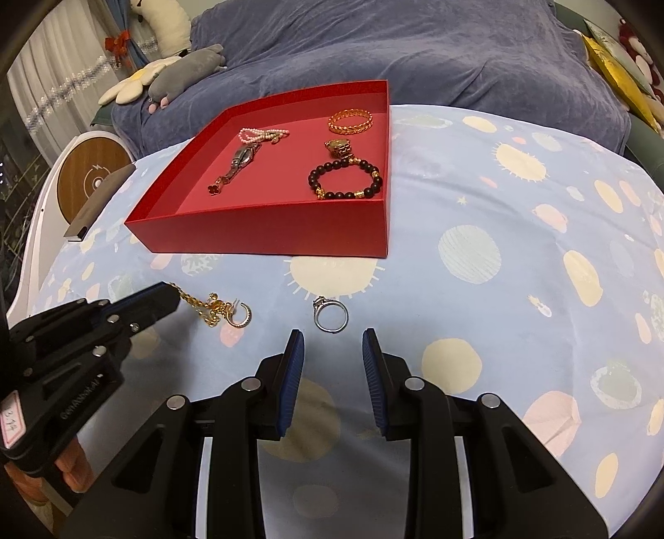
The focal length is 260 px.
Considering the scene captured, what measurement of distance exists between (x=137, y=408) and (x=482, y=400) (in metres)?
0.219

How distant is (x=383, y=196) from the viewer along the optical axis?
0.410 ft

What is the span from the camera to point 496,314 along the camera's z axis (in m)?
0.130

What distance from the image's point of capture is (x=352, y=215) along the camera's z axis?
13.7cm

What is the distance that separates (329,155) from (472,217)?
156 millimetres

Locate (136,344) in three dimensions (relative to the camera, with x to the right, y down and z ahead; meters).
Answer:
(-0.166, 0.064, 0.163)

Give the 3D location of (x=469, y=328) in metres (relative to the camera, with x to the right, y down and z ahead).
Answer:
(0.079, 0.035, 0.130)

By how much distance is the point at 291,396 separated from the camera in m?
0.085

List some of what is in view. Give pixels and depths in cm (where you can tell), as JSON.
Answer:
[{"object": "gold chain", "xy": [199, 305]}, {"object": "silver ring", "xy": [331, 315]}, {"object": "desk", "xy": [498, 207], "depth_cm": 17.3}]

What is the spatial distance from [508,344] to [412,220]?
0.111 meters

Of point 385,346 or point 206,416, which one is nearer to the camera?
point 206,416

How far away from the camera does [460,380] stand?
11.5cm

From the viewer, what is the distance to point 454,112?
27.3cm

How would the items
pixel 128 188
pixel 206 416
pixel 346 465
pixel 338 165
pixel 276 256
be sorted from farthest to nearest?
pixel 128 188 > pixel 338 165 > pixel 276 256 > pixel 346 465 > pixel 206 416

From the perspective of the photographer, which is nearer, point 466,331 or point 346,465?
point 346,465

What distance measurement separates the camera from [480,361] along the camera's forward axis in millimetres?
118

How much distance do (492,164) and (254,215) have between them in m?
0.227

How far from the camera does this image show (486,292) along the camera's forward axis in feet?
0.456
